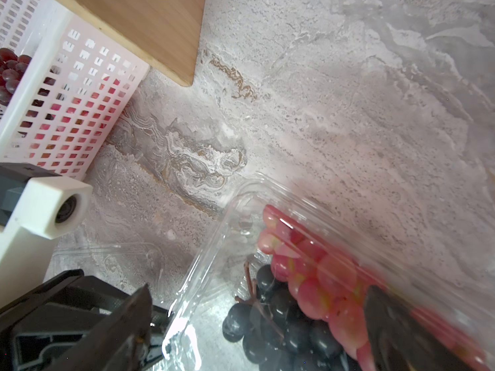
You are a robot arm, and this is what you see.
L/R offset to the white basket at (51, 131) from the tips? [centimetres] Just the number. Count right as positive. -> -19.3
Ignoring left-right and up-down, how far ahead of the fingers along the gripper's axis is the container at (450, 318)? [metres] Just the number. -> 0.027
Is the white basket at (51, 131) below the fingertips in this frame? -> no
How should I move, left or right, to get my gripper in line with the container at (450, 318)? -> right
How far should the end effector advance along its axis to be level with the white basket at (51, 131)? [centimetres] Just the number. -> 14.0
